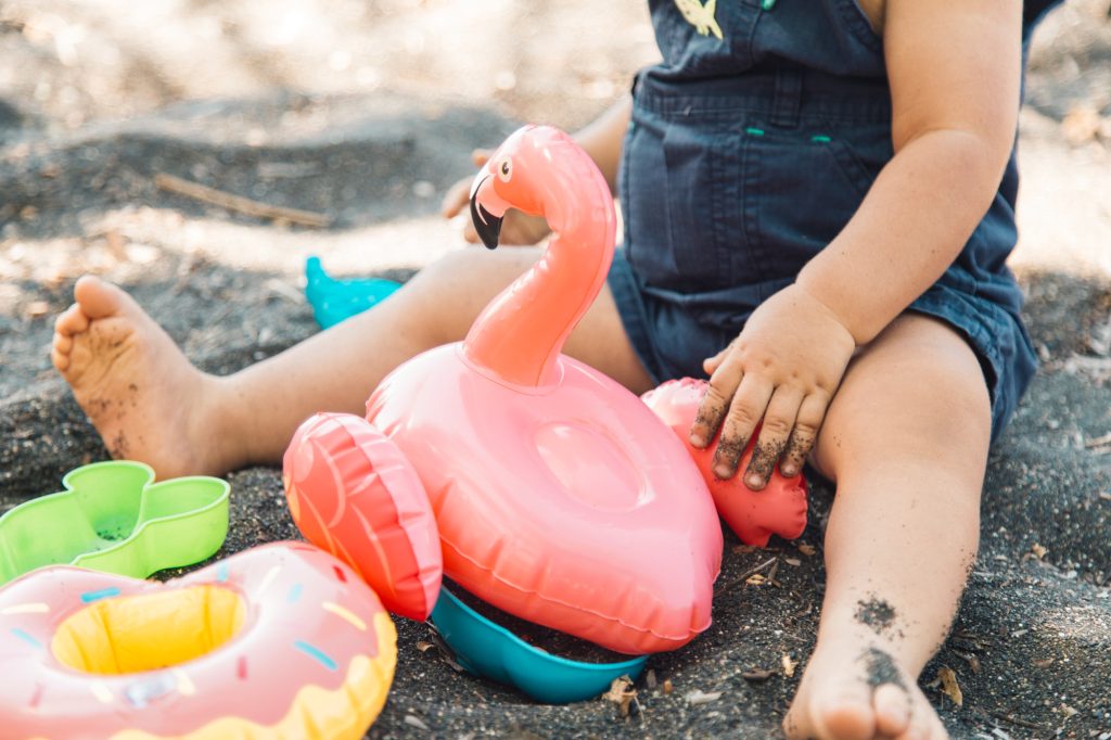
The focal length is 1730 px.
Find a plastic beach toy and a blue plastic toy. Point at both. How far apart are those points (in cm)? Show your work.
Plastic beach toy: at (554, 437), depth ≈ 80.4 cm
Blue plastic toy: at (522, 656), depth ≈ 77.4 cm
Gap in the image plane ≈ 9.8 cm
Depth gap = 80.4 − 77.4 = 3.0 cm
Total distance = √(gap in the image plane² + depth gap²) = √(9.8² + 3.0²) = 10.2 cm
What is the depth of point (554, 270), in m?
0.81
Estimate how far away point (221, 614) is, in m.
0.72
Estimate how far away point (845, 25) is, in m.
0.92
